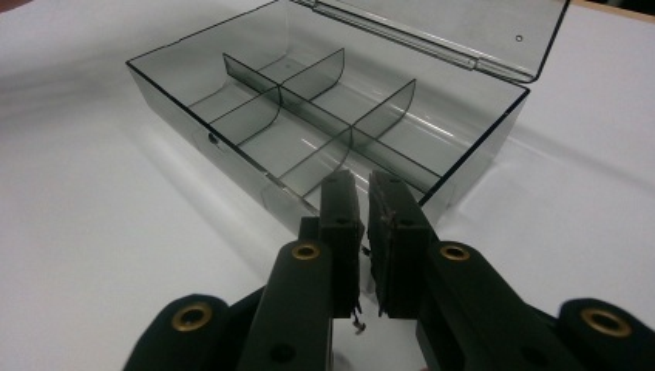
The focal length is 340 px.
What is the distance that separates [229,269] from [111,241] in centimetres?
6.4

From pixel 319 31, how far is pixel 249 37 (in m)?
0.050

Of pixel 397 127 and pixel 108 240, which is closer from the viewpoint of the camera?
pixel 108 240

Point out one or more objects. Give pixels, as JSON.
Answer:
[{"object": "box", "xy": [200, 132]}, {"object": "lid", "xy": [433, 23]}]

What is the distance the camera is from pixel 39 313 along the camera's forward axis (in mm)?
144

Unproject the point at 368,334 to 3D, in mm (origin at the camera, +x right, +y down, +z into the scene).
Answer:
(16, 59, 132)

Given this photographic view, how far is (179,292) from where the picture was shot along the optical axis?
5.78 inches

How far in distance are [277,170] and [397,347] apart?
107 mm

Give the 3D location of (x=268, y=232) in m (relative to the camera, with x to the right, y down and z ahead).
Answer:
(-0.029, 0.023, 0.165)

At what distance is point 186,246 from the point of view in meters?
0.162

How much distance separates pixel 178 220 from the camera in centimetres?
17.2

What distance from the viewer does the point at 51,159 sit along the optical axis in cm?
20.6

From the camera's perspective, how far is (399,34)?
0.640 ft

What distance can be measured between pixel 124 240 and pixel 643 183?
0.271 m

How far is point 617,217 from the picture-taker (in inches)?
6.47

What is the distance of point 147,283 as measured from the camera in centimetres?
15.0

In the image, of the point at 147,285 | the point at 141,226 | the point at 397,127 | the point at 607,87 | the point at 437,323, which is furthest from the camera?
the point at 607,87

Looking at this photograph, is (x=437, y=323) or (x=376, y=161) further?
(x=376, y=161)
